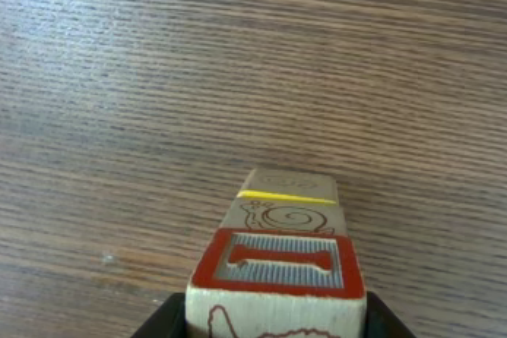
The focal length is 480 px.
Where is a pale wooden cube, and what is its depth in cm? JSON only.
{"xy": [275, 290], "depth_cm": 8.1}
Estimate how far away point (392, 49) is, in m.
0.16
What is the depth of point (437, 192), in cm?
16.4
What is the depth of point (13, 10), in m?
0.17
